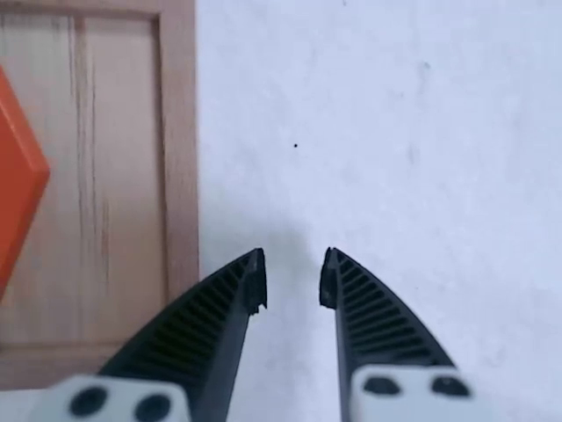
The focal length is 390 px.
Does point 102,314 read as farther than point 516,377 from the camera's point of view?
No

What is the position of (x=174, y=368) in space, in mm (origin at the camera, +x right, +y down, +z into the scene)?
(-25, 33, 84)

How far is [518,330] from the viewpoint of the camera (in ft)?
0.50

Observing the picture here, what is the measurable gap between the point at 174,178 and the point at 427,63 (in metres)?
0.09

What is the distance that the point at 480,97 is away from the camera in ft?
0.46

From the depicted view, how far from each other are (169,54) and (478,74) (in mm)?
103

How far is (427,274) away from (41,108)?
13.9 cm

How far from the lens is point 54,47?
120mm

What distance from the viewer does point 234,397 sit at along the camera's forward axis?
0.14m

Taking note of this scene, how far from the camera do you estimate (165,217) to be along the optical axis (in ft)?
0.43

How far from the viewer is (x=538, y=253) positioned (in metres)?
0.15

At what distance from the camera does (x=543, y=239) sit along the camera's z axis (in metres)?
0.15

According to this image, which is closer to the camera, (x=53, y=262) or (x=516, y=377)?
(x=53, y=262)

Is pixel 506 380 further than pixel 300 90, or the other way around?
pixel 506 380

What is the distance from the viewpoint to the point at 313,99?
13.1cm

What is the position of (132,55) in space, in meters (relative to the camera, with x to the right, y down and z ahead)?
(-0.049, -0.048, 0.123)

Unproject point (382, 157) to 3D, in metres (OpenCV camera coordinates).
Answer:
(0.031, -0.018, 0.137)

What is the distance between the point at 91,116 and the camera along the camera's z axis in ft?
0.41

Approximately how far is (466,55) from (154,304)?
0.14 m

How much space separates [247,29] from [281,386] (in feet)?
0.40
